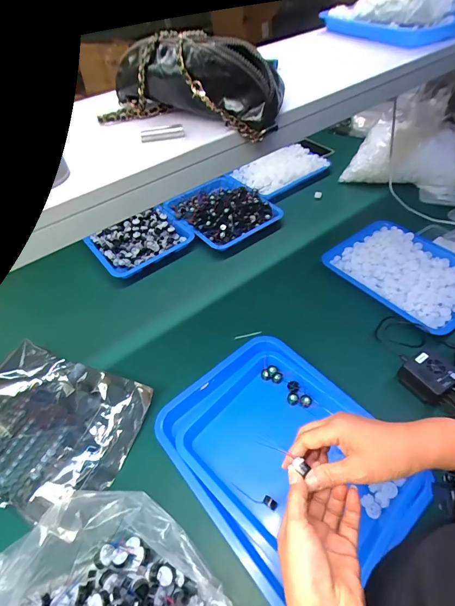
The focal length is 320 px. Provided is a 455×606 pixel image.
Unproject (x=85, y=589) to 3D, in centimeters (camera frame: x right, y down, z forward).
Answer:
(-18.7, 37.9, 42.9)

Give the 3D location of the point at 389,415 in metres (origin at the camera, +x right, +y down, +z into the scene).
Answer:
(0.317, 0.219, 0.634)

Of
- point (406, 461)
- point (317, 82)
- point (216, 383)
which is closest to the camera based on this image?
point (406, 461)

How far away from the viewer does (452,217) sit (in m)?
0.882

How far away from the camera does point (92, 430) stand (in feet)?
1.935

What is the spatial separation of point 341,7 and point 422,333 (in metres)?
0.626

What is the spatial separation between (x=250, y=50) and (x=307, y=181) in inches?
25.73

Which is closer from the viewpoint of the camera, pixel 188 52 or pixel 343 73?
pixel 188 52

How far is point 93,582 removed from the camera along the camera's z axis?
436 mm

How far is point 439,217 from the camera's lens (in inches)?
34.73

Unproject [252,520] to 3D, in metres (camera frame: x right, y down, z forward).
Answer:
(0.036, 0.319, 0.476)

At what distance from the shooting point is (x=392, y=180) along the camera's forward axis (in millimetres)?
950

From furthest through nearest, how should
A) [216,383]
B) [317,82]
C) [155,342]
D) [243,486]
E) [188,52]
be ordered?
1. [317,82]
2. [155,342]
3. [216,383]
4. [243,486]
5. [188,52]

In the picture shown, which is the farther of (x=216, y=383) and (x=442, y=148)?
(x=442, y=148)

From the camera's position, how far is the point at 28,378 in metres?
0.646

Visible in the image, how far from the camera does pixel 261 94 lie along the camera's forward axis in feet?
1.251

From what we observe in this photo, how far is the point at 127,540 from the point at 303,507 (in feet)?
1.052

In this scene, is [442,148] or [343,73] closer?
[343,73]

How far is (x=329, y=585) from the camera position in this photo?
0.256 metres

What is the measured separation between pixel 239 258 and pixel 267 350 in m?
0.341

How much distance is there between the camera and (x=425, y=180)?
94.1cm

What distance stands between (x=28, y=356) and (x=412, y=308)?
83.5cm

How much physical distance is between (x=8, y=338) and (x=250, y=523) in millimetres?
695
